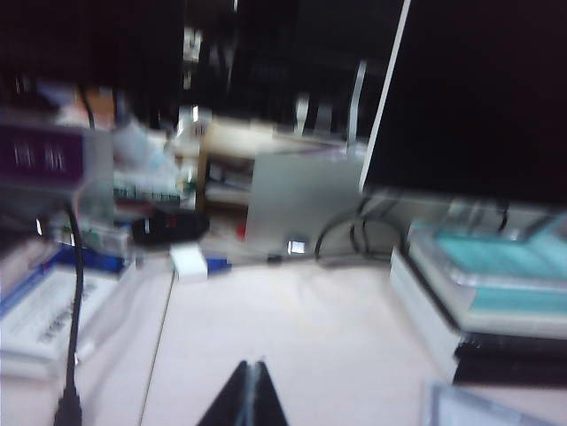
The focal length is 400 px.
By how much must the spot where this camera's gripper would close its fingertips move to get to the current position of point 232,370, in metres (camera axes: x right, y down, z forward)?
(-0.051, 0.123, 0.320)

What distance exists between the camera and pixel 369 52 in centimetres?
69.6

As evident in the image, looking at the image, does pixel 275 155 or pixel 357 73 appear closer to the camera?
pixel 275 155

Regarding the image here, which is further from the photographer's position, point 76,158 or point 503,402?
point 76,158

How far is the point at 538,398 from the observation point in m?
0.449

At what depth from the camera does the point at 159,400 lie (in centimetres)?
36.8

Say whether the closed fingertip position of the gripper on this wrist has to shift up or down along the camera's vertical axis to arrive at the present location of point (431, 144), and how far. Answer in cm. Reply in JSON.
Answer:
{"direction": "up", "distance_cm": 11.3}

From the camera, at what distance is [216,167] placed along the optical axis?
2.168 feet

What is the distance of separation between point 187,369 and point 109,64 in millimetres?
471

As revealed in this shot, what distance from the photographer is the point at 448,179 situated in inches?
17.96

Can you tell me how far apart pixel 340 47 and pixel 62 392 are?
24.42 inches

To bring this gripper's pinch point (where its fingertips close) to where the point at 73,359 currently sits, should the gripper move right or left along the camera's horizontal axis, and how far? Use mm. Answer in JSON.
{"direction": "left", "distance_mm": 181}

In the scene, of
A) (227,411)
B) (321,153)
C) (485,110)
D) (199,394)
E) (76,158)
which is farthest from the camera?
(321,153)

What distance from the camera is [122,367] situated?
1.296 feet

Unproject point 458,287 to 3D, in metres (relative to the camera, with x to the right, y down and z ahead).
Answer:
(0.198, 0.087, 0.477)

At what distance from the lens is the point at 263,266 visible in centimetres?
60.6

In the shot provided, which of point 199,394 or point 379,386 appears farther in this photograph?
point 379,386

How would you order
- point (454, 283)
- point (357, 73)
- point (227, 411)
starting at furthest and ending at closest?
point (357, 73)
point (454, 283)
point (227, 411)

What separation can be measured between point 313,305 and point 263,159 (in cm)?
22.1

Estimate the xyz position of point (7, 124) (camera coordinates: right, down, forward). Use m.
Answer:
(-0.364, -0.115, 0.517)

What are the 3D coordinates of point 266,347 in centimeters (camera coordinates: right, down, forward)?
(-2.8, 15.0, 45.3)

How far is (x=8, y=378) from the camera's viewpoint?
1.180 ft

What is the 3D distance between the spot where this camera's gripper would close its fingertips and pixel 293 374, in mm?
354

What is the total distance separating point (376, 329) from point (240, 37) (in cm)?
49.8

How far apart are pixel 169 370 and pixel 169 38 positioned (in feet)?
1.556

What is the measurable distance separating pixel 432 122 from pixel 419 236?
0.191 meters

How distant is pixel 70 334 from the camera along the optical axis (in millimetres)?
366
